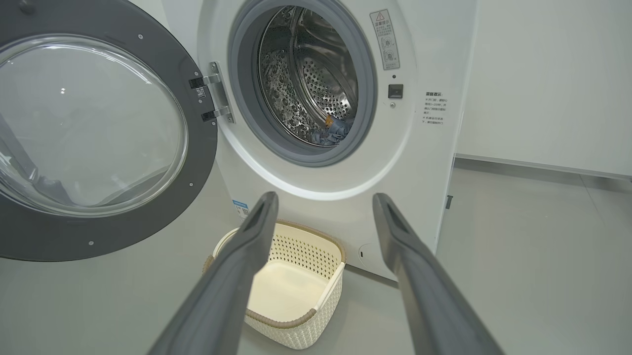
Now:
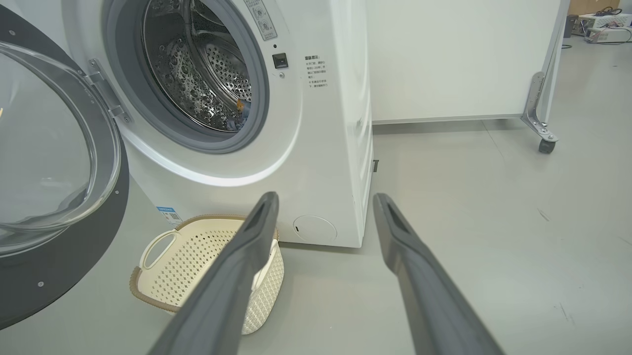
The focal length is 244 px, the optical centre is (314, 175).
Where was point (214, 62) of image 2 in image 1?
[307, 74]
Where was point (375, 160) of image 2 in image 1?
[449, 196]
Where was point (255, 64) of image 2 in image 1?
[368, 90]
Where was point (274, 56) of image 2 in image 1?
[390, 86]
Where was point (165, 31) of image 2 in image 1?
[273, 41]
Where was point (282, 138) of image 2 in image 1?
[374, 164]
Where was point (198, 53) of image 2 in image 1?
[295, 64]
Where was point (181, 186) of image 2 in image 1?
[260, 187]
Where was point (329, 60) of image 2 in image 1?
[453, 100]
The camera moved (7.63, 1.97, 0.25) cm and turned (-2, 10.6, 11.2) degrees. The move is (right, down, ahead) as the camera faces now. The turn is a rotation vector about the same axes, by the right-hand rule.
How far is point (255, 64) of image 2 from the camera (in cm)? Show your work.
Same point in image 1: (368, 90)
Lens distortion: small
With the camera's turn undone = (368, 90) rotated by (2, -10.6, -11.2) degrees = (305, 77)
Disparity in x = 305 - 255 = 50 px
Pixels from centre = 305 - 314 = -9 px
Depth = (focal length * move right - pixels from centre * move ahead) / disparity = (244 * 7.63 - (-9) * 0.25) / 50 = (1861.72 - (-2.25)) / 50 = 1863.97 / 50 = 37.3 cm
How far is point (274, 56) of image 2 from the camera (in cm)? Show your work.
Same point in image 1: (390, 86)
Lens distortion: small
With the camera's turn undone = (390, 86) rotated by (2, -10.6, -11.2) degrees = (325, 71)
Disparity in x = 325 - 274 = 51 px
Pixels from centre = 325 - 314 = 11 px
Depth = (focal length * move right - pixels from centre * move ahead) / disparity = (244 * 7.63 - 11 * 0.25) / 51 = (1861.72 - 2.75) / 51 = 1858.97 / 51 = 36.5 cm
